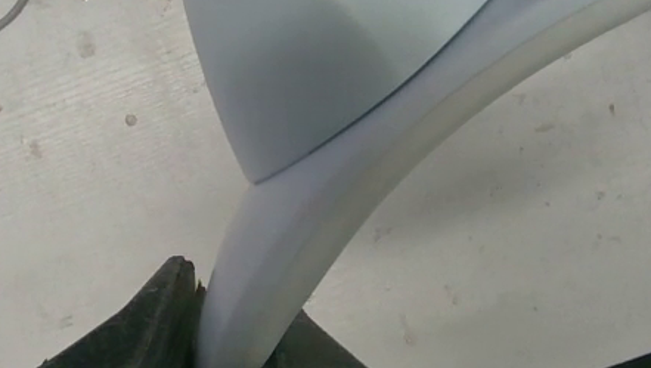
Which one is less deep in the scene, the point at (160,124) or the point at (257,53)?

The point at (257,53)

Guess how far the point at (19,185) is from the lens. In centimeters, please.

35.7 centimeters

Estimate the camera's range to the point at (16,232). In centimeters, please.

35.9 centimeters

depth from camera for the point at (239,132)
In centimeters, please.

9.2 centimeters

